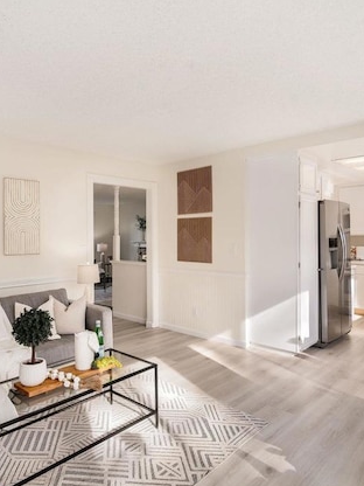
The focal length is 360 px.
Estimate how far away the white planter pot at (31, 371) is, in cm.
231.6
